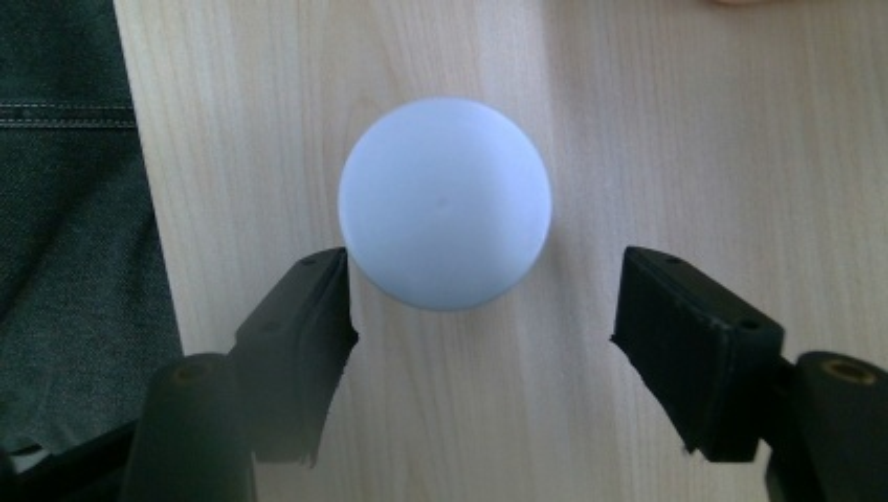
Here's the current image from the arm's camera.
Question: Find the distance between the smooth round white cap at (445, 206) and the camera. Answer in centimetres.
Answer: Roughly 8.4 cm from the viewpoint.

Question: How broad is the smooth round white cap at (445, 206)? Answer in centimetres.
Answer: roughly 4.0 cm

